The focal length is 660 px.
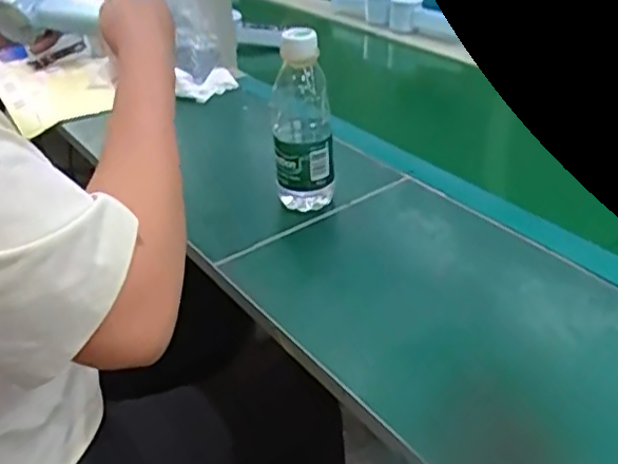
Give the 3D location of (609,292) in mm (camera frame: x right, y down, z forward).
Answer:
(247, 50, 542)

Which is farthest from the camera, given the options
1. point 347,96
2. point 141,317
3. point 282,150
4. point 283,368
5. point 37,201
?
point 347,96

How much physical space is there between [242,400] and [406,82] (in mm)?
857

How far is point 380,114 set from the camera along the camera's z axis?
144.0cm

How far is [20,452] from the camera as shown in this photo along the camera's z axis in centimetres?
53.8

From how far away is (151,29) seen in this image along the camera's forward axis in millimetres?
546

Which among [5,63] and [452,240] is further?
[5,63]

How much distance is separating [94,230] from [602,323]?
40.0cm

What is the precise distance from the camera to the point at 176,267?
44.9cm

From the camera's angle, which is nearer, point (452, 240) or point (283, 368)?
point (452, 240)

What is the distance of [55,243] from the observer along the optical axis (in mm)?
368

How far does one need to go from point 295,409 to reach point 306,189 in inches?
11.37

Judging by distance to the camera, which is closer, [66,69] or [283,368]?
[283,368]

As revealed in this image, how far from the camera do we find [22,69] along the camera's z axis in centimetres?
116.1

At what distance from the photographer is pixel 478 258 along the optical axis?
1.954ft

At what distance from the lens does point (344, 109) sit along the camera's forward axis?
1492 mm

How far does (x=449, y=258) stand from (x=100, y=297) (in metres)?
0.337

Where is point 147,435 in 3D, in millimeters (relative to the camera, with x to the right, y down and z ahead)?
(-173, 216, 701)

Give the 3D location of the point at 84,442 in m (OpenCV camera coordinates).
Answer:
(-0.200, 0.188, 0.588)

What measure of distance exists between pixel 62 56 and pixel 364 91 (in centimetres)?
61.9

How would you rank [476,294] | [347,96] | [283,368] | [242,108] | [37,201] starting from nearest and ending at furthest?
[37,201] < [476,294] < [283,368] < [242,108] < [347,96]

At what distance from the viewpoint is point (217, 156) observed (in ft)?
3.703

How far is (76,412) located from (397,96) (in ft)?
3.339
